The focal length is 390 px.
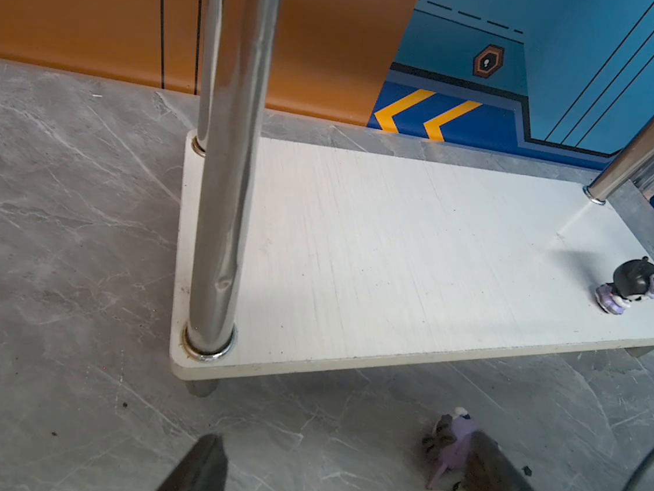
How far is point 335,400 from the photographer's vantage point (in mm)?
303

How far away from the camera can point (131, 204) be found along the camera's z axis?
353mm

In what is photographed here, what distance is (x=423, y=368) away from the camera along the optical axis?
341 mm

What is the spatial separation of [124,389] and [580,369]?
16.22 inches

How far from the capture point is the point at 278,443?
0.275 m

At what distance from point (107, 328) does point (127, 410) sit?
0.190 ft

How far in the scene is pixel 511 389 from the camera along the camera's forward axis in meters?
0.355

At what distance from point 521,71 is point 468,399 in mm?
440

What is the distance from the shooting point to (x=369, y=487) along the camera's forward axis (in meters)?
0.275

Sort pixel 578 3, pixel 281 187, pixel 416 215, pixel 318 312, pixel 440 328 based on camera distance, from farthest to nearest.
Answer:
pixel 578 3 > pixel 416 215 > pixel 281 187 > pixel 440 328 > pixel 318 312

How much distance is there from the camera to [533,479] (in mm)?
312

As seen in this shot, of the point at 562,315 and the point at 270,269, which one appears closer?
the point at 270,269

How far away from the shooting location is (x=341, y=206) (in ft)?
1.095

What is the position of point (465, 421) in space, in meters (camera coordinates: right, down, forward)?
(0.102, 0.120, 0.286)

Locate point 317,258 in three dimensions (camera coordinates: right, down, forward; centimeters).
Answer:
(-0.7, 0.9, 29.4)

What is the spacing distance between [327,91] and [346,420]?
388 millimetres

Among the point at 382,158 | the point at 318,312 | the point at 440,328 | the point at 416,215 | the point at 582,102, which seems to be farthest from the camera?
the point at 582,102

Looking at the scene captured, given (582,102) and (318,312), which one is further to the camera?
(582,102)

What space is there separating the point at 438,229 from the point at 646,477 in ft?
0.906

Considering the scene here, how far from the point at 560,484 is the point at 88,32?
611 mm

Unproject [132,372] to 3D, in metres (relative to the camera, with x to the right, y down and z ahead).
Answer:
(-0.131, 0.080, 0.276)

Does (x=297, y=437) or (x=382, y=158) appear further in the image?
(x=382, y=158)

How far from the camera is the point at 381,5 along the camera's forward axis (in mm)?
446
